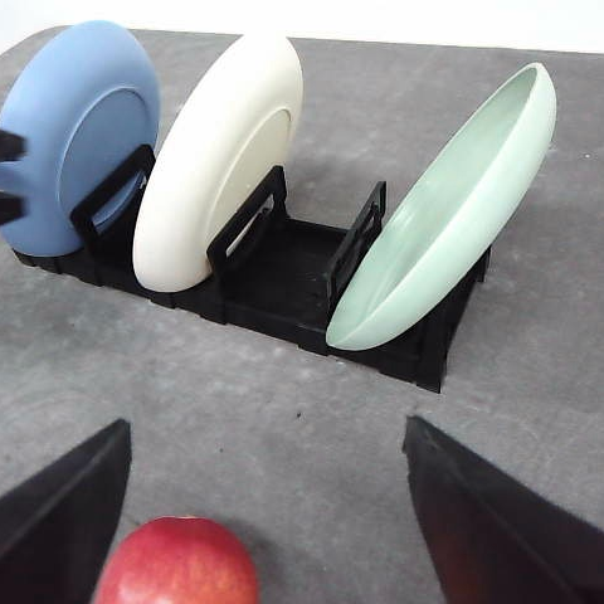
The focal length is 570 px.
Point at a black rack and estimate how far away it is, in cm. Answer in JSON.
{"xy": [278, 286], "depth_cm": 45.9}
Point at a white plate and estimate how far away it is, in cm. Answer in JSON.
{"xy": [234, 126], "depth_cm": 33.3}
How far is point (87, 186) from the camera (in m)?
0.46
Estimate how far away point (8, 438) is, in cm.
40.8
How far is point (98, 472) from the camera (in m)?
0.10
